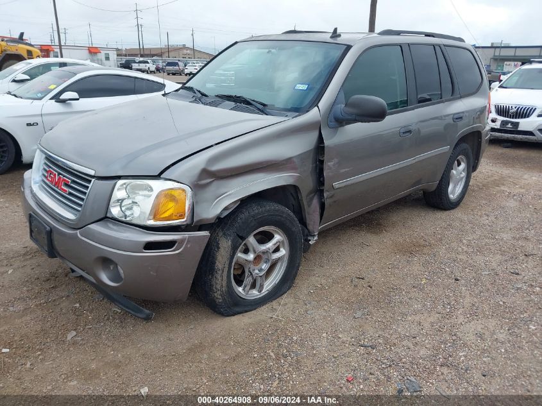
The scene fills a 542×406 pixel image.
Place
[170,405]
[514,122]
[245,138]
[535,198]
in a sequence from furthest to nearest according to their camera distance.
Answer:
1. [514,122]
2. [535,198]
3. [245,138]
4. [170,405]

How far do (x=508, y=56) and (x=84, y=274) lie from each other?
5548 cm

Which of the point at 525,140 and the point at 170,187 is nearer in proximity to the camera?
the point at 170,187

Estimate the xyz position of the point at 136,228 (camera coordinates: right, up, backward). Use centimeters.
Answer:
(-74, -14, -241)

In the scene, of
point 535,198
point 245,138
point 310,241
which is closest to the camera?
point 245,138

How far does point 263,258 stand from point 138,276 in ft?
2.97

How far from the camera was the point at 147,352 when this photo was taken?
262 cm

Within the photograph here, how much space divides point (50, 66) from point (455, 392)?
33.8 ft

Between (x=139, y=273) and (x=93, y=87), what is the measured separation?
5.22 m

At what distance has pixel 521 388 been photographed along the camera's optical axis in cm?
243

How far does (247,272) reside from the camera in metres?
2.95

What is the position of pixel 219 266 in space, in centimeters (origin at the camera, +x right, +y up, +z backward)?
(-32, -39, -266)

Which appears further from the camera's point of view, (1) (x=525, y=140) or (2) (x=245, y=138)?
(1) (x=525, y=140)

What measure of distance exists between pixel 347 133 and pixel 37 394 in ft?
8.54

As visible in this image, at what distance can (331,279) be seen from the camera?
3.55 m

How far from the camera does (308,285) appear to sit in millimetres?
3441

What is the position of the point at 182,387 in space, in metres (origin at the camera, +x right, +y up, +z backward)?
(-0.48, -1.00, -2.36)

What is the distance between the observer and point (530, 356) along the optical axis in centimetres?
268

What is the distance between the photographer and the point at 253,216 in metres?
2.77

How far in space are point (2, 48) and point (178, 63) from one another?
2681 cm

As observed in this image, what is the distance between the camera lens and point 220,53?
435cm

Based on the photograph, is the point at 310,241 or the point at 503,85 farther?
the point at 503,85

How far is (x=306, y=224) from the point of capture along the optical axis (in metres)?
3.29
